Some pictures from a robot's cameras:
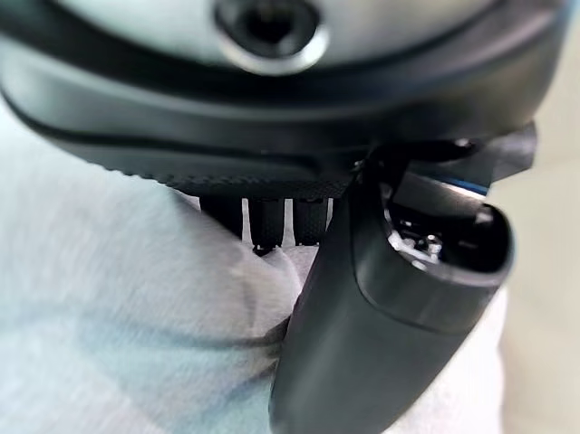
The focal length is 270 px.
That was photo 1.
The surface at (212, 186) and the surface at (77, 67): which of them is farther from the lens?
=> surface at (212, 186)
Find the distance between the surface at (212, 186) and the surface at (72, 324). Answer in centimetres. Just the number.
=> 9.1
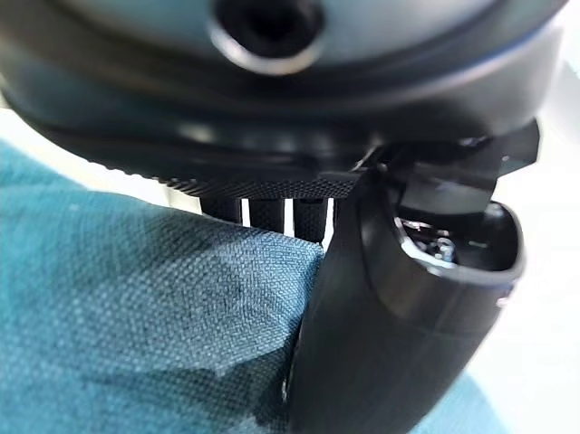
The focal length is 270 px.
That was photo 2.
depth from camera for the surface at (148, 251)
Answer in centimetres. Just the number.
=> 8.2
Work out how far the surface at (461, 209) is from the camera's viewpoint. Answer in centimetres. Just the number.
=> 7.0
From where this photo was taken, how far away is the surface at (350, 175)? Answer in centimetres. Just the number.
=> 7.8
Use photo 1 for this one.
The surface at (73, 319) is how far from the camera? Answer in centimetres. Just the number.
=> 11.3
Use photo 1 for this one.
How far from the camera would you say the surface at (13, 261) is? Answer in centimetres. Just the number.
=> 11.2
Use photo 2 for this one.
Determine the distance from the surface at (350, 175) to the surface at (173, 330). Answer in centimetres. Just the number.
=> 6.6
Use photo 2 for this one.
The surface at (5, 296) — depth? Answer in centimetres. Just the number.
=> 6.9
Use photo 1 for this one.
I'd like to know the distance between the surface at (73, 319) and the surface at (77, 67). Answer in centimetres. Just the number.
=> 11.0
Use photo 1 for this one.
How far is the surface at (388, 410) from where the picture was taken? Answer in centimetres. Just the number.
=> 8.8
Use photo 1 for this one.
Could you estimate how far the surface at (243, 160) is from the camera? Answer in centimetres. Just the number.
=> 6.2
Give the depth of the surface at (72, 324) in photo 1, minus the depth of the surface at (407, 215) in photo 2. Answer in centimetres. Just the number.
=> 4.0
